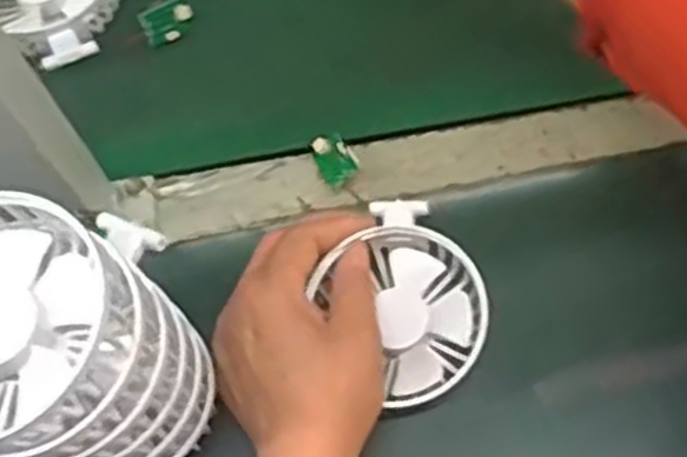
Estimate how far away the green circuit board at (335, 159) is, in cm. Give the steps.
Edge pixels: (314, 138), (347, 185)
Real size ≈ 3.2 cm
Size in pixels = √((347 - 314)² + (185 - 138)²) = 57 px
Focal length ≈ 890 px
Depth = focal length × real size / size in pixels = 890 × 3.2 / 57 = 50.0 cm
